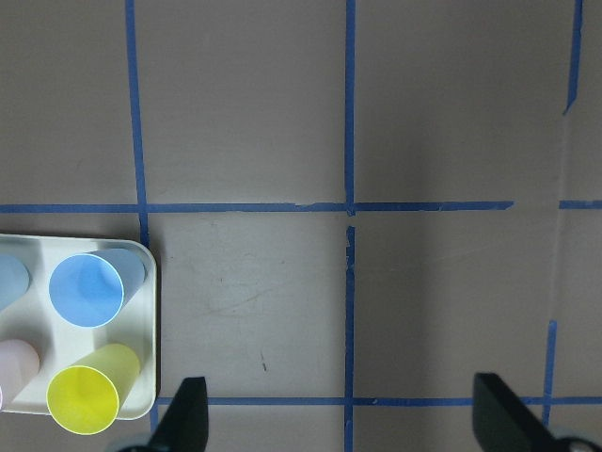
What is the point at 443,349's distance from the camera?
52.4cm

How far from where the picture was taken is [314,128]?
1.606ft

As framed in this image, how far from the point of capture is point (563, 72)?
47.6 centimetres

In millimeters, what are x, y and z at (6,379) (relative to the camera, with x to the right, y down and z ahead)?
(-321, 164, 468)

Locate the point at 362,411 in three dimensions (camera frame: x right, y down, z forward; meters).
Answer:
(0.073, 0.227, 0.537)

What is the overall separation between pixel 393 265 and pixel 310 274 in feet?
0.320

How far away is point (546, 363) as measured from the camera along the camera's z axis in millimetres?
524

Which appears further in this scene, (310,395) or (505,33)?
(310,395)

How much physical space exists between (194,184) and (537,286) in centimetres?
41.7

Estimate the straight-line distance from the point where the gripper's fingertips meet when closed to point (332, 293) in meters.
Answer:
0.358

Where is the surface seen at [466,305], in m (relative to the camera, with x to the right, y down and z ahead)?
(0.192, 0.092, 0.516)

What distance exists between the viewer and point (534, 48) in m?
0.473

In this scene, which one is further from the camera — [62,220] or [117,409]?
[62,220]

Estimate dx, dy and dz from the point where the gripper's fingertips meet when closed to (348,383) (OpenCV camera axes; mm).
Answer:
(42, 133, 372)

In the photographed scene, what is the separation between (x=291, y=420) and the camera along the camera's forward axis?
54.0cm

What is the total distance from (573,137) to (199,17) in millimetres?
434

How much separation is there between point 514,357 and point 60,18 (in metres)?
0.649

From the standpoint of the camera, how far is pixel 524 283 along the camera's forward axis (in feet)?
1.676

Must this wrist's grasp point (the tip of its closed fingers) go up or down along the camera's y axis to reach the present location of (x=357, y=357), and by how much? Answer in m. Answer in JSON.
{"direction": "down", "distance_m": 0.099}

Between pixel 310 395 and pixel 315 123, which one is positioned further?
pixel 310 395

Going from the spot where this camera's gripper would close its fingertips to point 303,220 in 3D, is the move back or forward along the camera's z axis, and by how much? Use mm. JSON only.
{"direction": "forward", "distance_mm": 345}

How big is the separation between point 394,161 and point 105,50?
344mm

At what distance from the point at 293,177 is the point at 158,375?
0.294 m

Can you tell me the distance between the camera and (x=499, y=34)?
472mm

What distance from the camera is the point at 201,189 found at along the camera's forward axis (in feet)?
1.647
